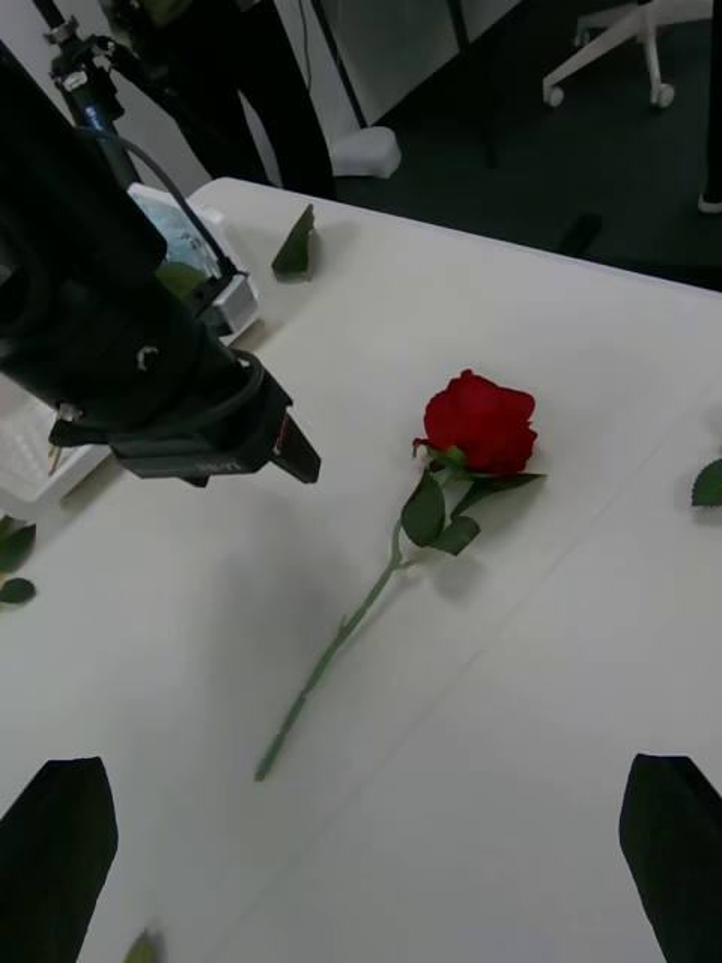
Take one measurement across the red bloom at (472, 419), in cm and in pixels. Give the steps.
Real size ~ 7.9 cm
Edge pixels: (429, 402), (533, 445)
Apparent size = sqrt((533 - 429)**2 + (445 - 402)**2) = 113 px
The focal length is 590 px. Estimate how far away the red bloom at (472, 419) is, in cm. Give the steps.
Depth = focal length * real size / apparent size = 590 * 7.9 / 113 = 41.2 cm
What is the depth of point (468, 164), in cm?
208.2
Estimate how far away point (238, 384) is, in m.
0.335
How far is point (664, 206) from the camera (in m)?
1.568
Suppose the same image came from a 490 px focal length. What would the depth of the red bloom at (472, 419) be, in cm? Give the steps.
Depth = focal length * real size / apparent size = 490 * 7.9 / 113 = 34.3 cm
